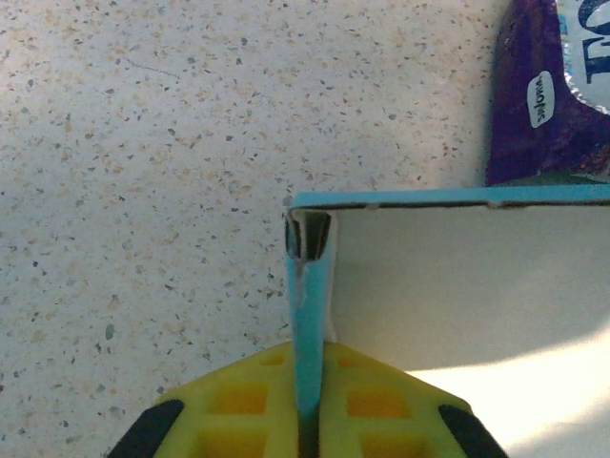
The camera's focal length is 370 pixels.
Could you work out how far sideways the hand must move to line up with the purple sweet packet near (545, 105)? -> Right: 8.8cm.
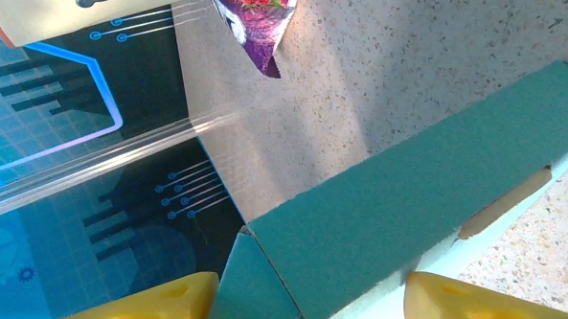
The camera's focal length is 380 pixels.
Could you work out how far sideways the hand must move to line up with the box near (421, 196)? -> Right: 2.7cm.
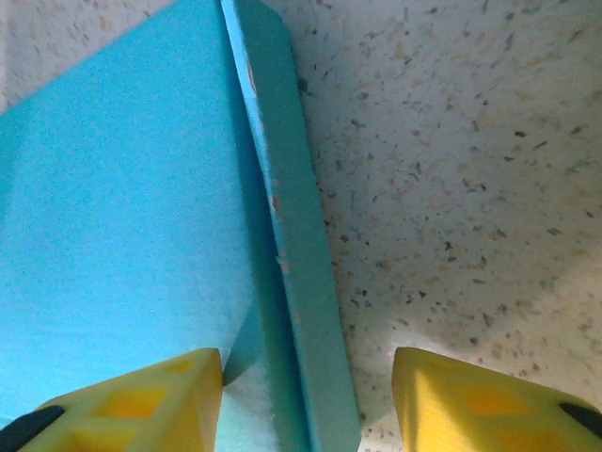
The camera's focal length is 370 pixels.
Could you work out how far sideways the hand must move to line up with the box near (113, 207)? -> Left: 6.2cm.
